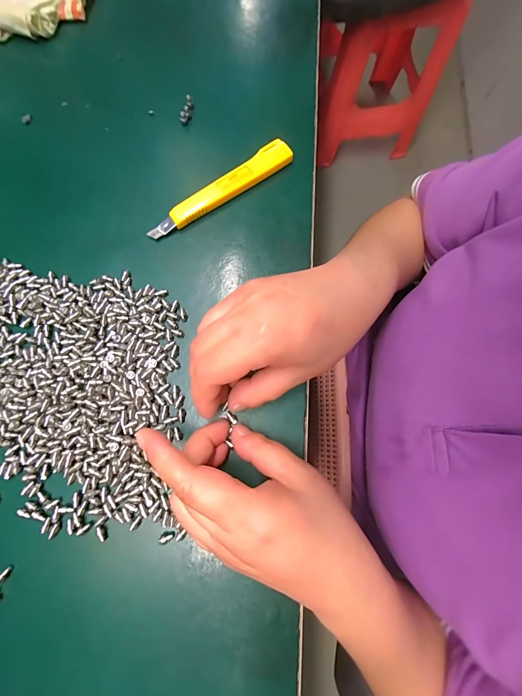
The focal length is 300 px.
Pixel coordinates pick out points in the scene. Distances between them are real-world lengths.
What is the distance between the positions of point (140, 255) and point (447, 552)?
0.293 m

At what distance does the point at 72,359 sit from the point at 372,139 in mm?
1206

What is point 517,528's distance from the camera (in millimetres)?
161

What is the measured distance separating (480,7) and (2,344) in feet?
3.997

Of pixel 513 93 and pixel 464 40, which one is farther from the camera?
pixel 513 93

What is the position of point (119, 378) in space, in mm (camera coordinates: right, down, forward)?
(-105, 22, 218)

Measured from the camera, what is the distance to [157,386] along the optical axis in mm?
219

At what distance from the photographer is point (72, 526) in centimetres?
20.1

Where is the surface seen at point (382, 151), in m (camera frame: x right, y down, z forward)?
(0.435, -0.717, 1.105)

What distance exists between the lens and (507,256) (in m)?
0.197

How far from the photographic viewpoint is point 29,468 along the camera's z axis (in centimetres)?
20.9

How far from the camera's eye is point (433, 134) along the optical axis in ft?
3.657

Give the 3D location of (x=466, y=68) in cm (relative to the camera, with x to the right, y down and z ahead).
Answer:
(62.2, -85.3, 93.6)

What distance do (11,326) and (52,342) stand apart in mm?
38

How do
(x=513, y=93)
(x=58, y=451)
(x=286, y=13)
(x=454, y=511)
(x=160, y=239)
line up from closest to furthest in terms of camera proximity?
(x=454, y=511) → (x=58, y=451) → (x=160, y=239) → (x=286, y=13) → (x=513, y=93)

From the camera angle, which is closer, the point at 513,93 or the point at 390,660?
the point at 390,660

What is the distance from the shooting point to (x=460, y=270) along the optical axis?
0.223 metres

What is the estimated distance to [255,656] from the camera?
0.640 ft

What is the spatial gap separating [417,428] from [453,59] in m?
1.171

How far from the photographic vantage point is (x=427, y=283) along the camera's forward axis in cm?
24.2

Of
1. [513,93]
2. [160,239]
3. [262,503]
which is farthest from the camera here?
[513,93]

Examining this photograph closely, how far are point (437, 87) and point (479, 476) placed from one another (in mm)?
1222

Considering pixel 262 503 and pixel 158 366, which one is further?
pixel 158 366
